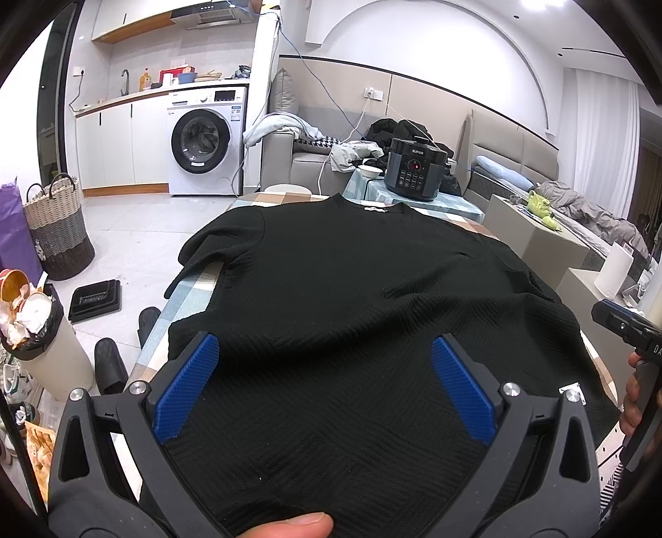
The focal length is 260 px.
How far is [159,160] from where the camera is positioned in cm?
195.3

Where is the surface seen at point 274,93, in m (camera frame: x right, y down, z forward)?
(-0.391, -1.472, 1.844)

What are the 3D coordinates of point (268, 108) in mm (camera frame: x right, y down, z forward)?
(-444, -1356, 1920)

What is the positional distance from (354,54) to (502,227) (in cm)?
245.6

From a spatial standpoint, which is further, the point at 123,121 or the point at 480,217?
the point at 123,121

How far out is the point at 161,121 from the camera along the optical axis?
174.2cm

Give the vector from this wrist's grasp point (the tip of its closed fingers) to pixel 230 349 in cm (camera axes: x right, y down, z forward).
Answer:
(-7.2, 3.1, 6.5)

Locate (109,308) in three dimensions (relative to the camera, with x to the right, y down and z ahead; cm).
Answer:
(-98.9, 19.6, 92.7)

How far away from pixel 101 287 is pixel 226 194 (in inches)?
56.40

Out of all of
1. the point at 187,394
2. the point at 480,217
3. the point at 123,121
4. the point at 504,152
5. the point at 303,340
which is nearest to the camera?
the point at 187,394

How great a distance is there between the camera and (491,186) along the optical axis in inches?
94.28

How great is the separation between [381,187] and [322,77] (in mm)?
1835

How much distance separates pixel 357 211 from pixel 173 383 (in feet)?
1.954

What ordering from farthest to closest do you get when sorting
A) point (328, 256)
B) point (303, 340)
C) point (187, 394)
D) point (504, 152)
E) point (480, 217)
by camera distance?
point (504, 152) → point (480, 217) → point (328, 256) → point (303, 340) → point (187, 394)

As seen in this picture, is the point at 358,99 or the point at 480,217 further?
the point at 358,99

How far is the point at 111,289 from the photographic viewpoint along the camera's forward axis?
0.988 m

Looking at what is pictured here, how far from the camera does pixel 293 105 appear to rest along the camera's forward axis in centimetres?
200.6

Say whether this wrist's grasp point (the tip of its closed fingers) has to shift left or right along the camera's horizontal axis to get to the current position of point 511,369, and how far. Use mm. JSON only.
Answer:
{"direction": "right", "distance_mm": 251}

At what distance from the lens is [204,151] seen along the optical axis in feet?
6.219

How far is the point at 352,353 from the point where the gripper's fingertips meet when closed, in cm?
12.3

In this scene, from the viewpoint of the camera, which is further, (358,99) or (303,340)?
(358,99)

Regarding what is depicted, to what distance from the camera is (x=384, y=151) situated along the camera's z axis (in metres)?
1.780

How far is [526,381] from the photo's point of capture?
239mm

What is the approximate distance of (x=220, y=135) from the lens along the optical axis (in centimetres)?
176.8

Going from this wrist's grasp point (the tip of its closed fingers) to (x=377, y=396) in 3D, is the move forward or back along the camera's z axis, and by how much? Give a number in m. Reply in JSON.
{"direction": "forward", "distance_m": 0.078}

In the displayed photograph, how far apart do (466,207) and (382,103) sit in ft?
5.946

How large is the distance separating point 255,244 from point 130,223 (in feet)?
6.148
